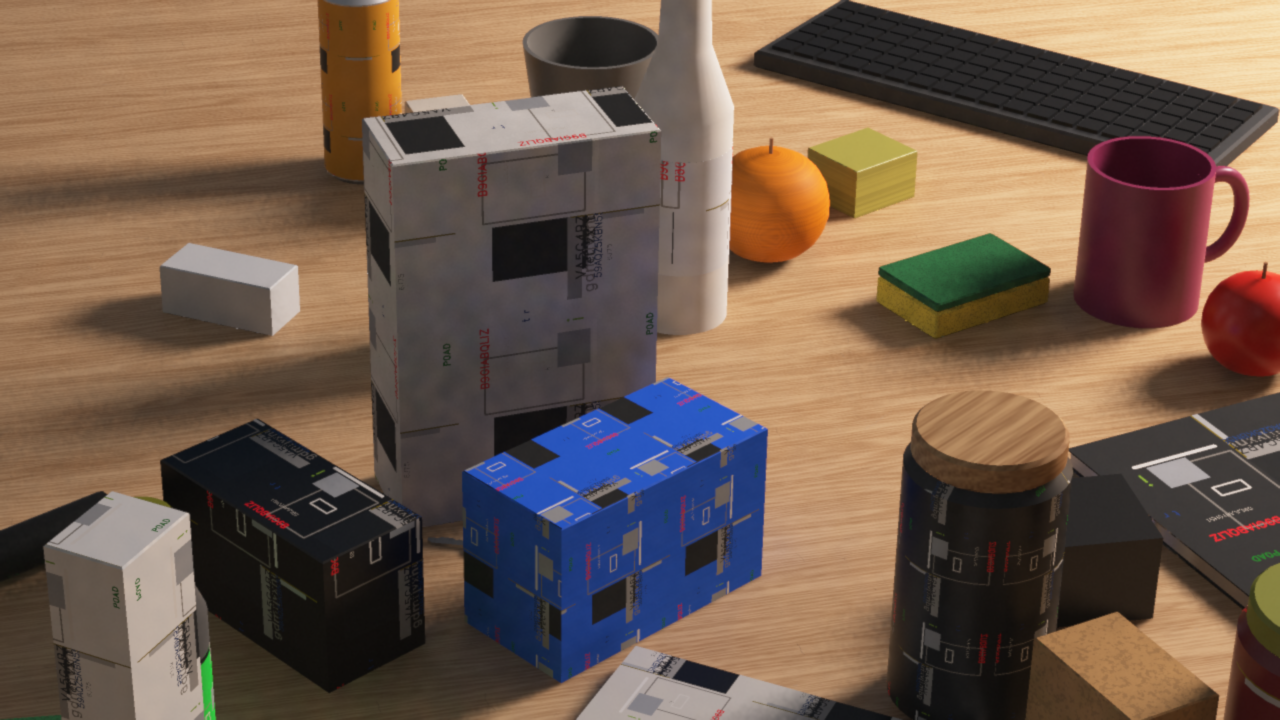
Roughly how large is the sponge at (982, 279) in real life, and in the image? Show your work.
Physical span ≈ 10.0 cm
Opposite edges: (888, 308), (1039, 262)
Span in pixels = √((1039 − 888)² + (308 − 262)²) = 158 px
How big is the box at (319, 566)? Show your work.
Physical span ≈ 16.0 cm
Opposite edges: (162, 459), (424, 638)
Span in pixels = √((424 − 162)² + (638 − 459)²) = 317 px
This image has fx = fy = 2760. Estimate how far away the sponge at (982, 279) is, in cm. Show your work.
Depth = focal length × physical span / span in pixels = 2760 × 10.0 / 158 = 174.7 cm
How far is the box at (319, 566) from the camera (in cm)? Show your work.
Depth = focal length × physical span / span in pixels = 2760 × 16.0 / 317 = 139.3 cm
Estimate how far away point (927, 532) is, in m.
1.27
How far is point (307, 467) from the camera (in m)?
1.39
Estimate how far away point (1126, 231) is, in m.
1.67
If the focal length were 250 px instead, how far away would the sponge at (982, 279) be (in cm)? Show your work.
Depth = focal length × physical span / span in pixels = 250 × 10.0 / 158 = 15.8 cm
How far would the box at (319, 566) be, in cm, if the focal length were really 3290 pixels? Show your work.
Depth = focal length × physical span / span in pixels = 3290 × 16.0 / 317 = 166.1 cm
